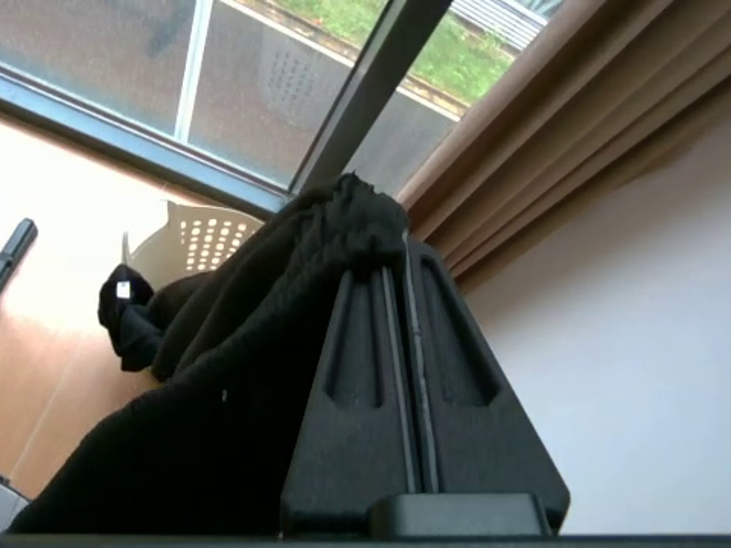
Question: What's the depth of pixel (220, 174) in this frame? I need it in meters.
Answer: Around 1.384 meters.

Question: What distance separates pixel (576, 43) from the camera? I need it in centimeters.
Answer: It's roughly 62.6 centimeters from the lens.

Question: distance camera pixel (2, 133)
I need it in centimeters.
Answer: Pixel (2, 133) sits about 126.3 centimeters away.

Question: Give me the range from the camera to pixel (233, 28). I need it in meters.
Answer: That's 0.984 meters.

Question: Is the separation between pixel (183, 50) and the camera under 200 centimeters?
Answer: yes

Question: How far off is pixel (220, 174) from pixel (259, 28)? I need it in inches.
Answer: About 19.7 inches, straight-line.

